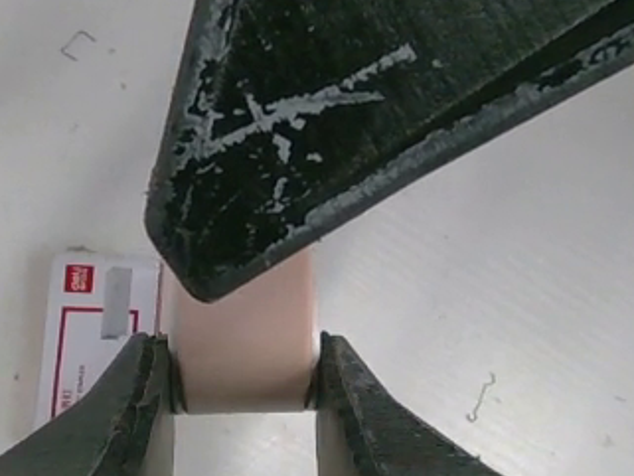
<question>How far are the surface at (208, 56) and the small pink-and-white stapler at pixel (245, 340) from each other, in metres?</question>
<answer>about 0.058 metres</answer>
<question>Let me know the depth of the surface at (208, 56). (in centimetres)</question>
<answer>about 8.2 centimetres</answer>
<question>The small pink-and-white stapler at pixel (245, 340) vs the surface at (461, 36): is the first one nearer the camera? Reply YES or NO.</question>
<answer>NO</answer>
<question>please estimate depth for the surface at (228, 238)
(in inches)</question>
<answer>about 3.4 inches</answer>
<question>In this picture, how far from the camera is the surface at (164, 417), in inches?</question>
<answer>about 3.9 inches</answer>
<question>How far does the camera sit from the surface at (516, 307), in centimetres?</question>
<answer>about 31.4 centimetres</answer>
